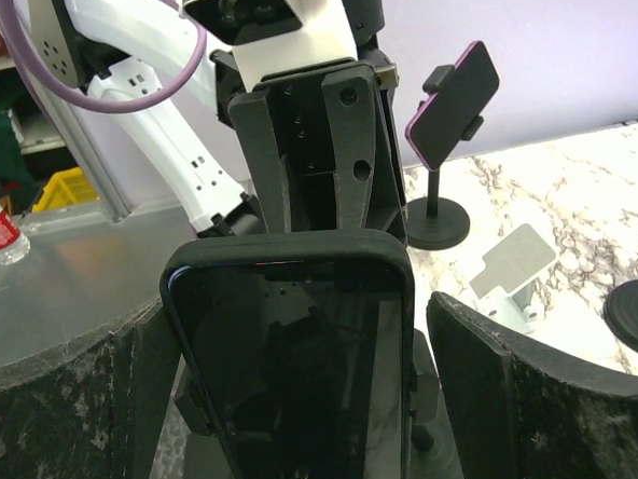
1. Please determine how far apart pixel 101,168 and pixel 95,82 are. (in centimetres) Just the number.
35
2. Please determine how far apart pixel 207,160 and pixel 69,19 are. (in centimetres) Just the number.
18
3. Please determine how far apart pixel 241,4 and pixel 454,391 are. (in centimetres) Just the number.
17
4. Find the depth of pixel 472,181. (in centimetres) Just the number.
72
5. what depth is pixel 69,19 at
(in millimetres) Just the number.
382
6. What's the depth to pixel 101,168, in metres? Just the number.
0.74
